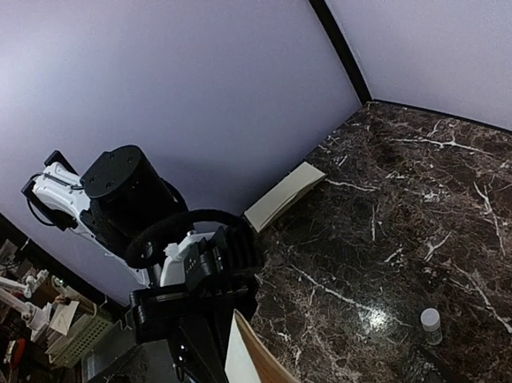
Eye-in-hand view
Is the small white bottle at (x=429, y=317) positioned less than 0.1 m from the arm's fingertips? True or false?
false
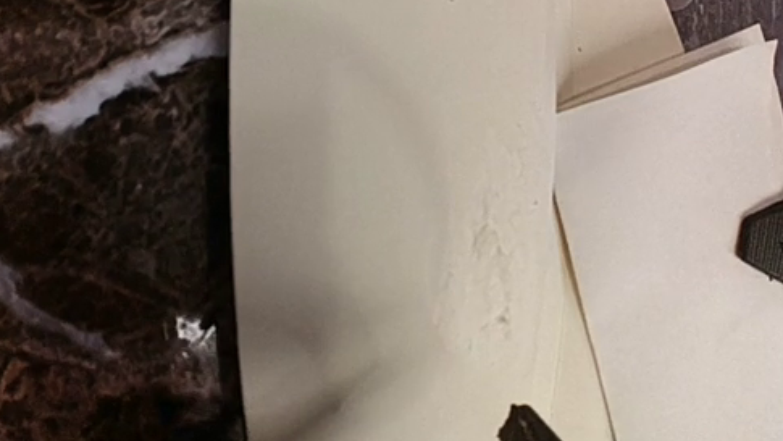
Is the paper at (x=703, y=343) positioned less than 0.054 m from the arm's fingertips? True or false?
false
